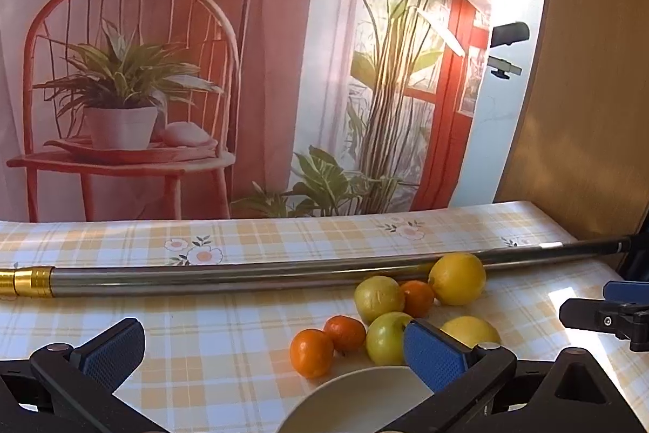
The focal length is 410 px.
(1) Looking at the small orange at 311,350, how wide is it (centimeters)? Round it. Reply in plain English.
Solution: To fit around the small orange at 311,350, the fingers should spread 3cm.
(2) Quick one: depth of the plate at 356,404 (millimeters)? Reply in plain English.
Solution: From the lens, the plate at 356,404 is about 272mm away.
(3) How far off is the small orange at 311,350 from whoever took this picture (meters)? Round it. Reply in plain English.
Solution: Relative to the camera, the small orange at 311,350 sits at a depth of 0.30m.
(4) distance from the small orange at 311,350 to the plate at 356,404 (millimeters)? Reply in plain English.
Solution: The estimated distance from the plate at 356,404 to the small orange at 311,350 is 54mm.
